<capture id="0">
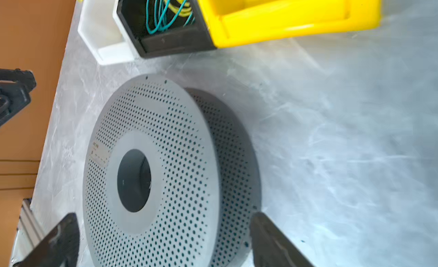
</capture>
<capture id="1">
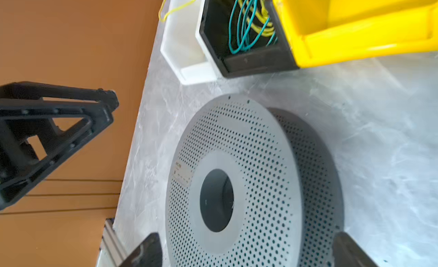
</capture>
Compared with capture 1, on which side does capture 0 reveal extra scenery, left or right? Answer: right
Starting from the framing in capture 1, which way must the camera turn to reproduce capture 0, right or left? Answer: right
